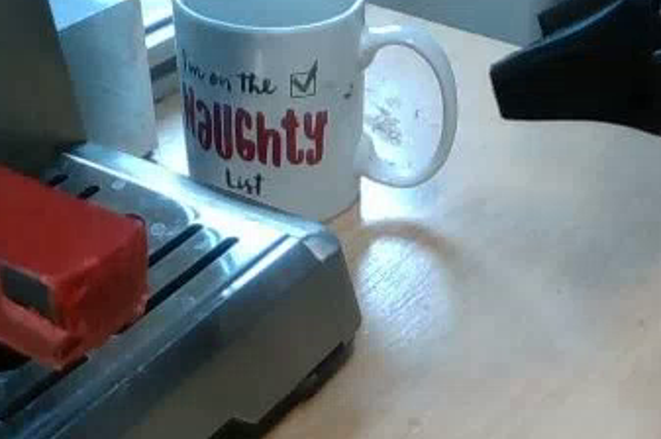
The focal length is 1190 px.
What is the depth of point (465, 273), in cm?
50.7
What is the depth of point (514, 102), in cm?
45.5
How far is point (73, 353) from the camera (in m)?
0.172
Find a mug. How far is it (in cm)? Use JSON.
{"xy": [273, 83], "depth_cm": 48.7}
